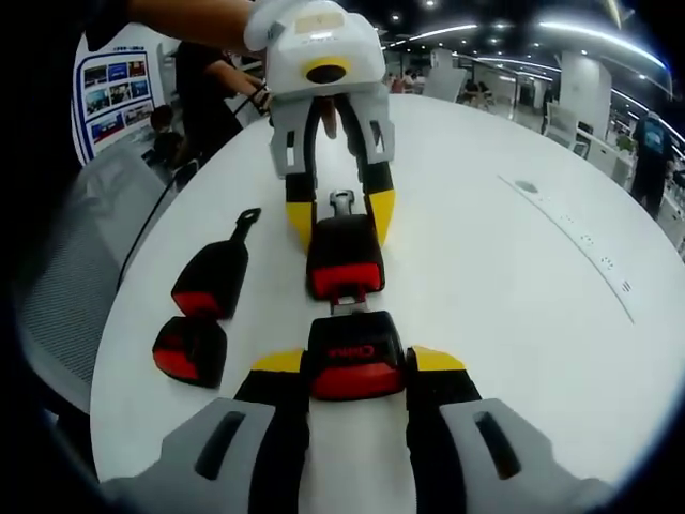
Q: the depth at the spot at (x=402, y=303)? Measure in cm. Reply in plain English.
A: The spot at (x=402, y=303) appears at a camera distance of 14.6 cm.
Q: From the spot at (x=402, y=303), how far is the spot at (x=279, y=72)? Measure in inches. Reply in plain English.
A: distance from the spot at (x=402, y=303) to the spot at (x=279, y=72) is roughly 6.4 in
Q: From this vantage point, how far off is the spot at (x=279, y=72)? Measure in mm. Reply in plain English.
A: Relative to the camera, the spot at (x=279, y=72) sits at a depth of 91 mm.
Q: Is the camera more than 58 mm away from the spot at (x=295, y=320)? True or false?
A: True
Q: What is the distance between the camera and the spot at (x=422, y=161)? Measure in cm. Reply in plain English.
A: The range from the camera to the spot at (x=422, y=161) is 32.7 cm.
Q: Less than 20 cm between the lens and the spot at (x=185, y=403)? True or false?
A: True
